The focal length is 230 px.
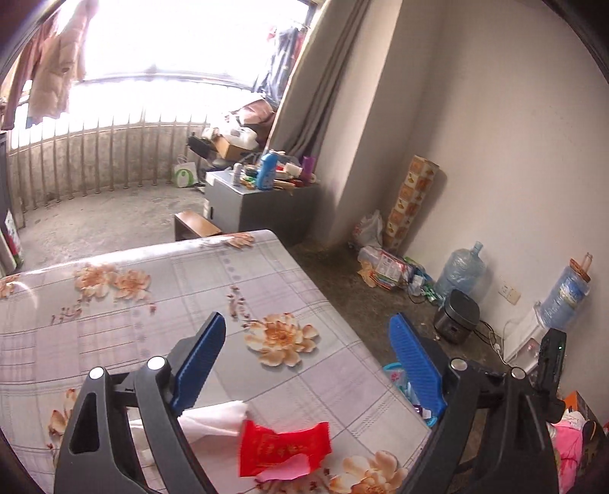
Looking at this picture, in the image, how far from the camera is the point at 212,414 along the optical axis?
203 millimetres

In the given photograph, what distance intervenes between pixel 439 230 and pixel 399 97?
963mm

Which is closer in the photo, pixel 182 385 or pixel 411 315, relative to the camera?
pixel 182 385

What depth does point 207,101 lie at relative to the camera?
1658mm

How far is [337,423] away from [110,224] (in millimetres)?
1677

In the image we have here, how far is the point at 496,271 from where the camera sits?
120.0 cm

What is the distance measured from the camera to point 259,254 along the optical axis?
489mm

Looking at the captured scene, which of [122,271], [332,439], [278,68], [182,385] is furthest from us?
[278,68]

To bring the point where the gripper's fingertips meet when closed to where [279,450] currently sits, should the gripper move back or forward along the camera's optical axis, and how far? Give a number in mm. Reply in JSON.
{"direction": "forward", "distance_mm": 53}

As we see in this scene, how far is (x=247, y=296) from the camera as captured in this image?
386 millimetres

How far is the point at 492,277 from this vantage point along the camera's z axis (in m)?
1.23

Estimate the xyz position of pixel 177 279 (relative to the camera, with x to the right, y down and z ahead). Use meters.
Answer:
(-0.221, 0.042, 0.365)

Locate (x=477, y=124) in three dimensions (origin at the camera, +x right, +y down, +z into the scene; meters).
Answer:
(1.173, -0.890, 1.063)

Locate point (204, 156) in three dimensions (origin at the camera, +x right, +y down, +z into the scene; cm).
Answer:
(-74.9, -75.0, 153.7)

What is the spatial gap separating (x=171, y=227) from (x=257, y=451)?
1.45m

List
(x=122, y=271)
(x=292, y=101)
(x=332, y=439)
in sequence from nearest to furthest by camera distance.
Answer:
(x=332, y=439) → (x=122, y=271) → (x=292, y=101)

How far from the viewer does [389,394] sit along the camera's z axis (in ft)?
0.94

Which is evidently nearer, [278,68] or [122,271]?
[122,271]

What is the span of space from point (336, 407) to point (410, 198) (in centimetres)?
144.1

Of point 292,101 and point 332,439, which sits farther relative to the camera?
point 292,101

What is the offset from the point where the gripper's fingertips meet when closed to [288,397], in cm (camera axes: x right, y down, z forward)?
(-2.0, 14.5, 12.7)

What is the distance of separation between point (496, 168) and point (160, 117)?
102.82 inches

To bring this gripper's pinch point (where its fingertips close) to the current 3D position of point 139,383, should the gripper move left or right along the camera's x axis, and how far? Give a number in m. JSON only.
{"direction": "left", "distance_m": 0.053}

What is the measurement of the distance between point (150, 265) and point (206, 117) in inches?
78.91

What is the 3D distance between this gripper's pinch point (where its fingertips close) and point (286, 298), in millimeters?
282

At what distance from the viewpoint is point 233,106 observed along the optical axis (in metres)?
1.44

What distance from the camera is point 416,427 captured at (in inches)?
9.42
